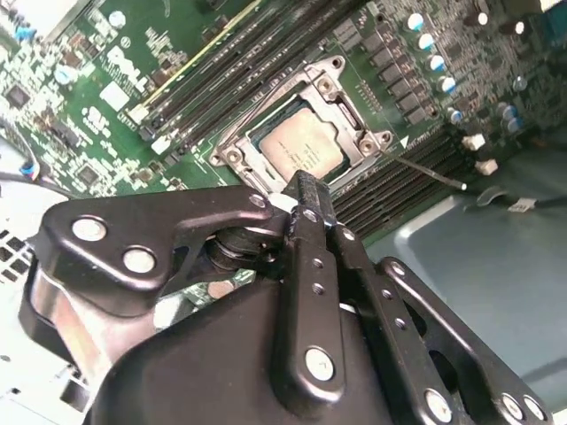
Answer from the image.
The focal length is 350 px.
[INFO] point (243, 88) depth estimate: 21.2 centimeters
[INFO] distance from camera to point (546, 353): 14.4 centimeters
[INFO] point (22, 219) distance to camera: 26.4 centimeters
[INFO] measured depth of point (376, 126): 22.5 centimeters
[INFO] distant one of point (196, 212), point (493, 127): Point (493, 127)
